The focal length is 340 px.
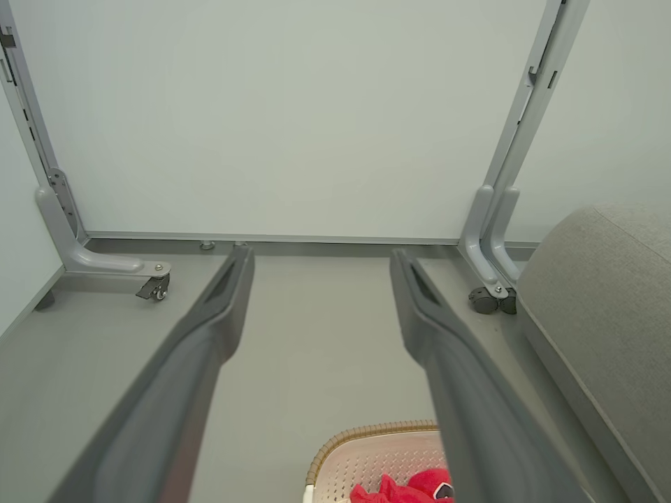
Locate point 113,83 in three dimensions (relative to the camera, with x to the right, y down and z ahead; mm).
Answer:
(-443, -338, 652)

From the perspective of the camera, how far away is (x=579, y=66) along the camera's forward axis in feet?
2.468

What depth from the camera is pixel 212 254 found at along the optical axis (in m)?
0.950

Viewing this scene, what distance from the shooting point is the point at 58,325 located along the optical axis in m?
0.680

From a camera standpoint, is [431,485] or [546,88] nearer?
[431,485]

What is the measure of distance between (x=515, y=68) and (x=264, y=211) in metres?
0.639

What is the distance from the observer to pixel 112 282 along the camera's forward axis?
2.492 feet

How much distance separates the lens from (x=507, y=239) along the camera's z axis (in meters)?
1.010

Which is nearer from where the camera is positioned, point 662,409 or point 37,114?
point 662,409

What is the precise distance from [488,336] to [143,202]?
0.884 meters

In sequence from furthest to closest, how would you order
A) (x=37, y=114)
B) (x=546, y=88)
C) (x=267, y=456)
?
(x=546, y=88)
(x=37, y=114)
(x=267, y=456)

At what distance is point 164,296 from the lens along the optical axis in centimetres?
78.0

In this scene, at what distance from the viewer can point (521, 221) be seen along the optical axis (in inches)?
38.44

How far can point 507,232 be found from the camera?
995 mm

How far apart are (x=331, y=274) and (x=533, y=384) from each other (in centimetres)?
52.5

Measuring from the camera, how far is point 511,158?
2.834 ft

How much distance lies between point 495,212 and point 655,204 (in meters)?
0.367

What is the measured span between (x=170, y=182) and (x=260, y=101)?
0.285 meters

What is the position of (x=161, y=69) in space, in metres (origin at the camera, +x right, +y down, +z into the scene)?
(-0.342, -0.360, 0.652)

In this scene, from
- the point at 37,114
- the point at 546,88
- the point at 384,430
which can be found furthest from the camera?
the point at 546,88

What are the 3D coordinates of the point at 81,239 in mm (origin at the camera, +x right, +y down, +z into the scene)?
(-639, -32, 807)

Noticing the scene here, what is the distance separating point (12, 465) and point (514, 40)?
118.1cm

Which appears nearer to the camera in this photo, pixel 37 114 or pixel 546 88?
pixel 37 114
